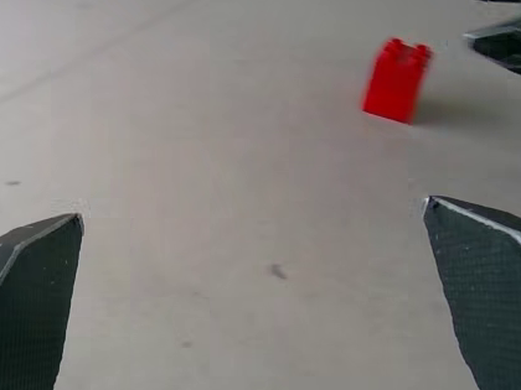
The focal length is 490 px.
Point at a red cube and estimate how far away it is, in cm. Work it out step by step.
Position in the image: (395, 79)
Endpoints: (385, 118), (406, 43)
Apparent size = sqrt((406 - 385)^2 + (118 - 43)^2) = 78 px
Real size: about 4.8 cm
Distance from the camera = focal length * real size / apparent size = 490 * 4.8 / 78 = 30.2 cm
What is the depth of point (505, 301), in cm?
7.5
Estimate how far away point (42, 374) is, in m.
0.079
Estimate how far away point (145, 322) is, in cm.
19.7
